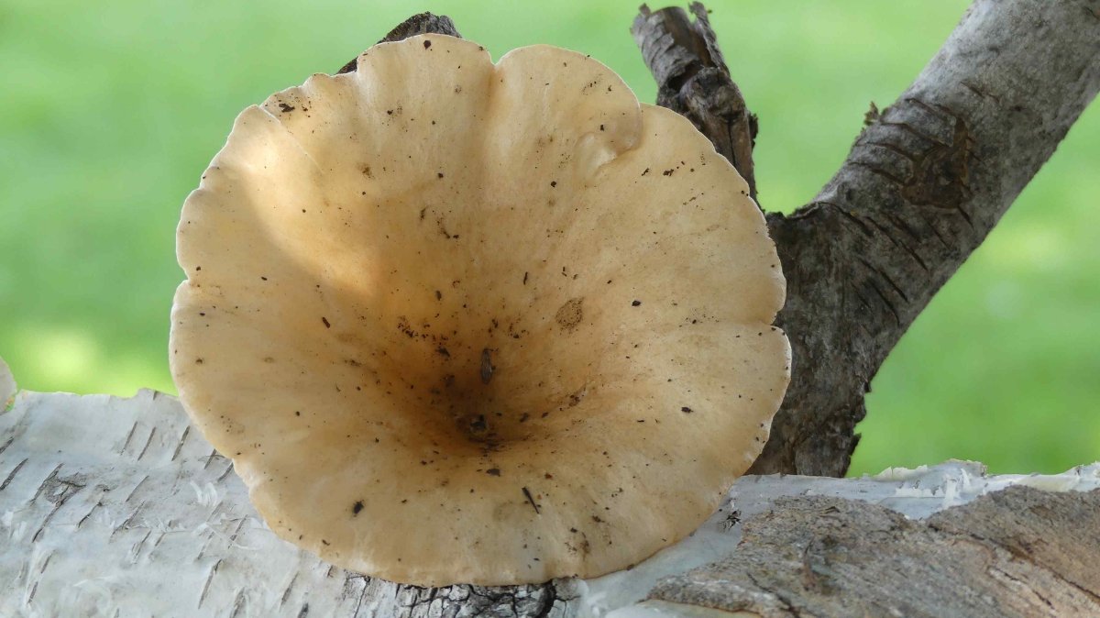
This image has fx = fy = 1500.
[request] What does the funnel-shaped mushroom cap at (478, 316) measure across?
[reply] Close to 0.098 meters.
